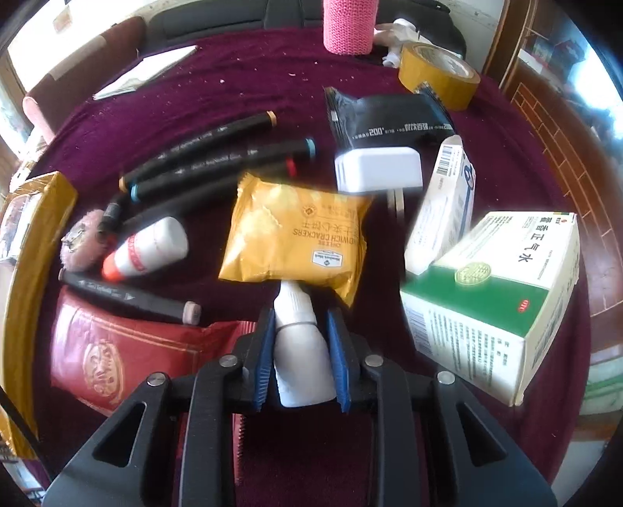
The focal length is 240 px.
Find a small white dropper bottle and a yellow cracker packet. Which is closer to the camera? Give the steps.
Small white dropper bottle: at (301, 351), depth ≈ 9.2 cm
Yellow cracker packet: at (295, 233), depth ≈ 11.7 cm
Depths: 9.2 < 11.7
Answer: small white dropper bottle
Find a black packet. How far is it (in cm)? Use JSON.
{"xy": [389, 121], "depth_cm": 14.9}
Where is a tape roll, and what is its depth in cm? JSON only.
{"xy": [440, 74], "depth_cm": 17.4}
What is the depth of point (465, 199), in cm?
13.6
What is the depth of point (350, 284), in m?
0.11
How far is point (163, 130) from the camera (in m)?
0.20
